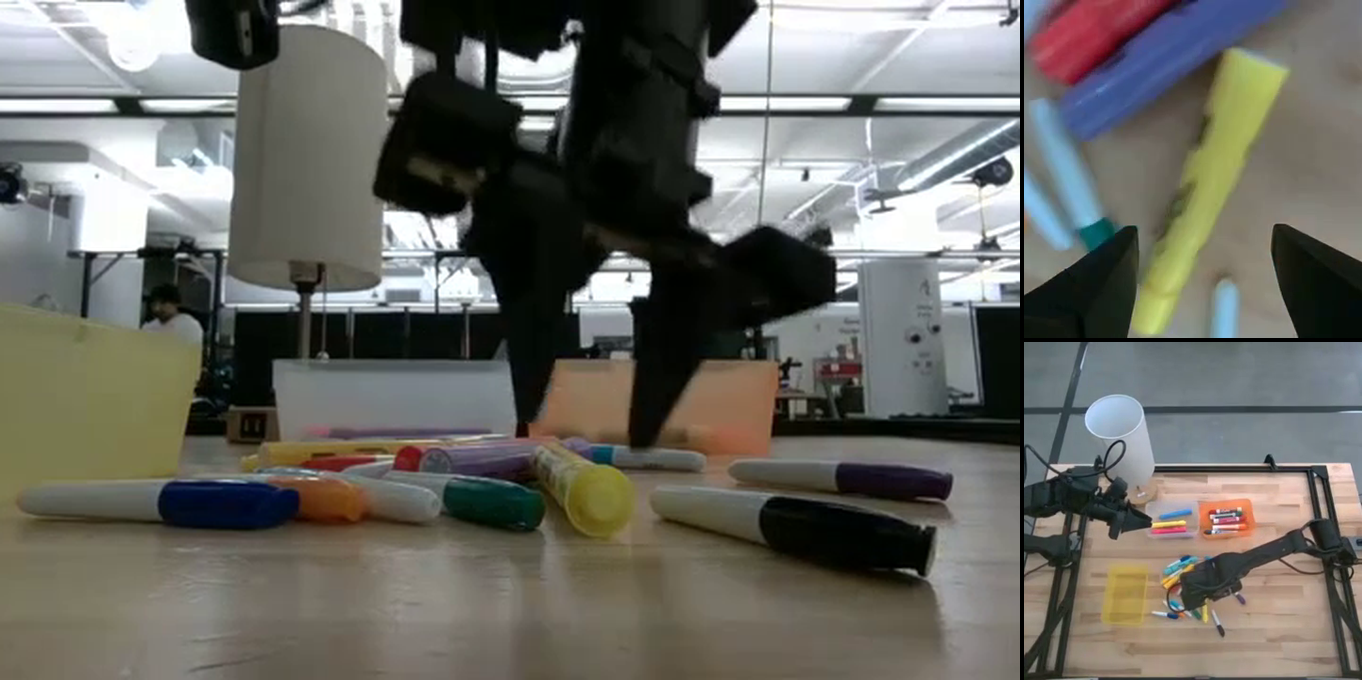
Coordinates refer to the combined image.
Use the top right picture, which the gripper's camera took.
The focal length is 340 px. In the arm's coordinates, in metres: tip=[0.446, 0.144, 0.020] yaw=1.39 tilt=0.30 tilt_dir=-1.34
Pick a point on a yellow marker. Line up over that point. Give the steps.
Yellow marker: at (1197, 188)
Going straight down, the gripper lands at: (1217, 228)
Offset right in the picture: about -0.007 m
Offset up in the picture: about 0.016 m
Picture right, in the arm's axes = (cos(yaw), sin(yaw)) = (cos(1.39), sin(1.39)) = (0.180, 0.984)
Picture up, in the arm's axes = (-sin(yaw), cos(yaw)) = (-0.984, 0.180)
Move = offset right * picture right + offset up * picture up = -0.007 * (0.180, 0.984) + 0.016 * (-0.984, 0.180) = (-0.017, -0.004) m
New position = tip + move = (0.446, 0.144) + (-0.017, -0.004) = (0.429, 0.140) m
Length of the move = sqrt((-0.017)^2 + (-0.004)^2) = 0.017 m
Lined up already (within 0.02 m)? 0.017 < 0.02, so yes
